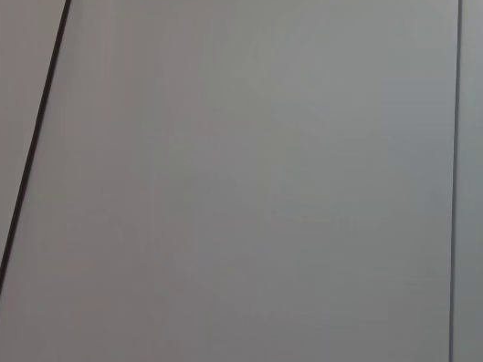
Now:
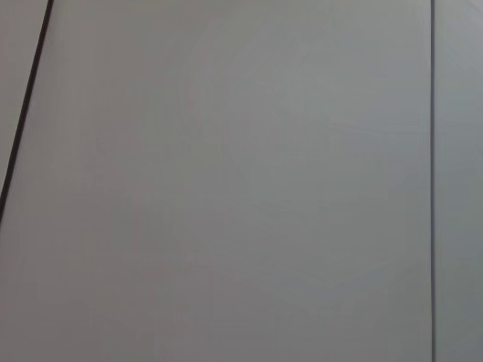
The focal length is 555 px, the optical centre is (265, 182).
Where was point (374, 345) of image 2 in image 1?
[393, 312]
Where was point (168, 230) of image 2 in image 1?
[191, 192]
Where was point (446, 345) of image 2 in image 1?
[464, 315]
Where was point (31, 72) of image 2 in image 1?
[58, 31]
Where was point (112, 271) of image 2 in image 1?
[137, 230]
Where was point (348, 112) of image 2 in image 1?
[372, 80]
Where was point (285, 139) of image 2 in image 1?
[308, 106]
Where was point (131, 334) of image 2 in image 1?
[154, 292]
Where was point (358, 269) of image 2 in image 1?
[378, 237]
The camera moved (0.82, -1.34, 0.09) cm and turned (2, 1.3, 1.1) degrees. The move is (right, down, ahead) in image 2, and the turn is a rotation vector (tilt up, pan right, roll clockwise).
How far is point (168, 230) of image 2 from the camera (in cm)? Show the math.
In image 1: (191, 192)
Lens distortion: small
Corrected for the turn = (191, 192) rotated by (-2, -1.3, -1.1) degrees = (178, 213)
Parallax in y = 213 - 230 = -17 px
Pixels from centre = 213 - 182 = 31 px
Depth = (focal length * move down - pixels from centre * move ahead) / parallax = (555 * (-1.34) - 31 * 0.09) / (-17) = (-743.7 - 2.79) / (-17) = -746.49 / (-17) = 43.9 cm
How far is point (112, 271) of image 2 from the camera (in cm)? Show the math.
In image 1: (137, 230)
Lens distortion: small
Corrected for the turn = (137, 230) rotated by (-2, -1.3, -1.1) degrees = (124, 253)
Parallax in y = 253 - 271 = -18 px
Pixels from centre = 253 - 182 = 71 px
Depth = (focal length * move down - pixels from centre * move ahead) / parallax = (555 * (-1.34) - 71 * 0.09) / (-18) = (-743.7 - 6.39) / (-18) = -750.09 / (-18) = 41.7 cm
